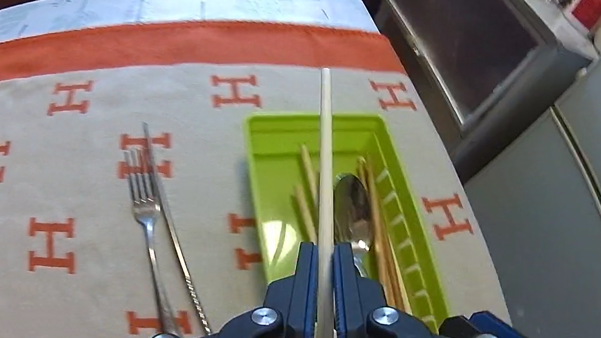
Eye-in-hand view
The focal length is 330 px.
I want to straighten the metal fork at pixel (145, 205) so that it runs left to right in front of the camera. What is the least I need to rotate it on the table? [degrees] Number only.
68
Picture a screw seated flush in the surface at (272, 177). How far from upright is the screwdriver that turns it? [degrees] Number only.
1
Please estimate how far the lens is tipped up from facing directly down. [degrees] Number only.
33
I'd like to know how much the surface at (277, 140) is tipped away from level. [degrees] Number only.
81
